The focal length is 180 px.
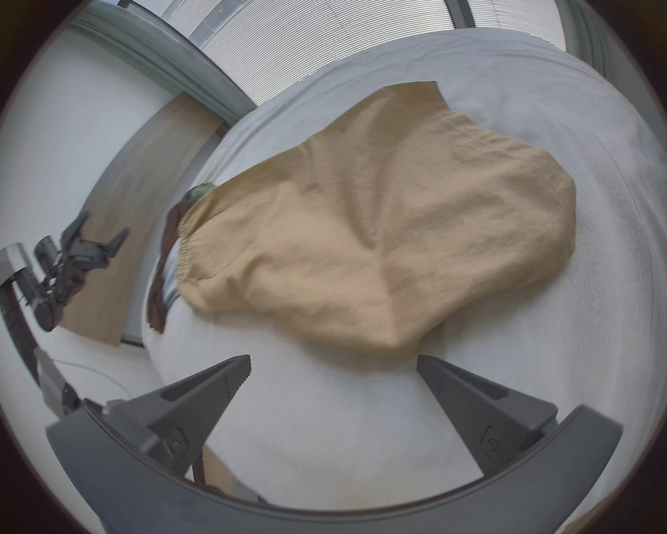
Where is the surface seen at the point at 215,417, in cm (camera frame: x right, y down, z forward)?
(-4.9, 6.3, 5.3)

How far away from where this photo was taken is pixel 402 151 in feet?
0.51

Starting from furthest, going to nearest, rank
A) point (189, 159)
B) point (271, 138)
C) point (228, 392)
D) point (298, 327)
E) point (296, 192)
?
1. point (189, 159)
2. point (271, 138)
3. point (296, 192)
4. point (298, 327)
5. point (228, 392)

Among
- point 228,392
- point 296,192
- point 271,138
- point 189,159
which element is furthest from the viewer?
point 189,159

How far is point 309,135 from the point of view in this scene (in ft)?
0.90

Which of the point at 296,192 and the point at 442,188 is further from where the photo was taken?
the point at 296,192

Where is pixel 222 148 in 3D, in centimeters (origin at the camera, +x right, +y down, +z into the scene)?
(-60.1, -64.2, 77.1)

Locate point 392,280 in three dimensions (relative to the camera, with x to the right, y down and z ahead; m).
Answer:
(0.042, 0.009, 0.123)

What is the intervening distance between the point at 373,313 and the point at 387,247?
0.173 ft

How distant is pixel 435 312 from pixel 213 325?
271mm

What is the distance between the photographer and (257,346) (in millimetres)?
168

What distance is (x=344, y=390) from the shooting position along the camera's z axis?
0.11 m

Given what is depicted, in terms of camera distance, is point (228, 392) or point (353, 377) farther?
point (353, 377)

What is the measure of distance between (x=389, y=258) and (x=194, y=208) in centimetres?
33.6

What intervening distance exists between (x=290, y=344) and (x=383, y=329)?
0.281 feet

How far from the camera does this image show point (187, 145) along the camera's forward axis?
76.2 cm

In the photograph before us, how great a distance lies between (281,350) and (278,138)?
0.43m

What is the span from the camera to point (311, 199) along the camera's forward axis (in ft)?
0.66

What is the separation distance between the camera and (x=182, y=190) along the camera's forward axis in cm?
77.3

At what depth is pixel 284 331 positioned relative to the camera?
0.516 ft

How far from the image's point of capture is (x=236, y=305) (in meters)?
0.17

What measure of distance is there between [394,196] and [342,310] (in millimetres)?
105

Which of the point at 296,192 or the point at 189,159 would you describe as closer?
the point at 296,192
